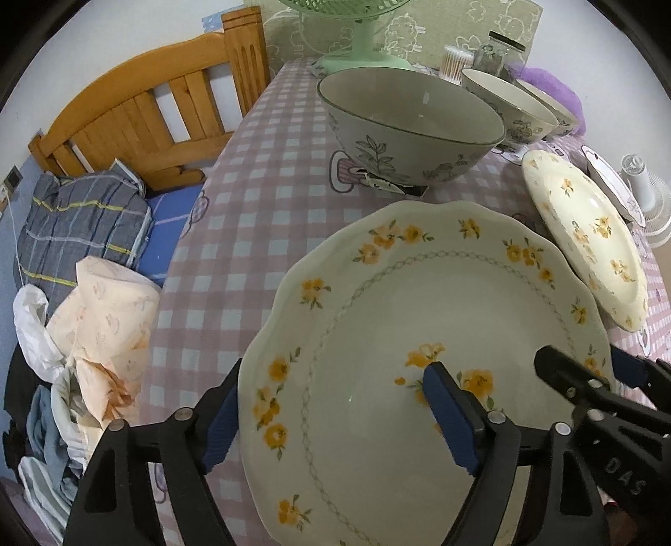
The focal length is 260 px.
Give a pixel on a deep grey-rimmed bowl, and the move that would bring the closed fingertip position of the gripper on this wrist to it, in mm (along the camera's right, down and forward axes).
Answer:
(409, 125), offset (57, -168, 38)

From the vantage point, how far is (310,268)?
0.366 ft

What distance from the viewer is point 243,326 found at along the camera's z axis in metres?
0.14

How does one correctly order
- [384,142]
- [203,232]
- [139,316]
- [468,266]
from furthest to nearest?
[139,316] → [203,232] → [468,266] → [384,142]

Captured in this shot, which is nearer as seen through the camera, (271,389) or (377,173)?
(271,389)

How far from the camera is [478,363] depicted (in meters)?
0.12

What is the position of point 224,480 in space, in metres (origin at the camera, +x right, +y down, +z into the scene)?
(-0.060, 0.098, 0.099)

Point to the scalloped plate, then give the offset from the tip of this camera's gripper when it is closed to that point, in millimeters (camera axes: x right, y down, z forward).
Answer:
(440, 336), offset (55, -12, -2)

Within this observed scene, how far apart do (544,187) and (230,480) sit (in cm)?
30.1

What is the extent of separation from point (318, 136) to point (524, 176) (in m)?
0.19

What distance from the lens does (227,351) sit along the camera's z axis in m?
0.13

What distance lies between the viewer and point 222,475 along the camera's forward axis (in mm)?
101

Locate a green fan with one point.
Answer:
(362, 38)

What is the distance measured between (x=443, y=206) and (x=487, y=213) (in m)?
0.03

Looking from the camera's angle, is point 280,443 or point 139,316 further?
point 139,316

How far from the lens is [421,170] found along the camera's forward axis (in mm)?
129

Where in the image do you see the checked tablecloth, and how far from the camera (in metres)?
[260,177], 0.185 metres

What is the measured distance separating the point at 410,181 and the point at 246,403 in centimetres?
14.9

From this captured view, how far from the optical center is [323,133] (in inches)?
8.37

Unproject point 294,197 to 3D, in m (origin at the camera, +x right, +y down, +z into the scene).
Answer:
(-0.032, -0.069, 0.175)

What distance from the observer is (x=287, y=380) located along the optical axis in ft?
0.34
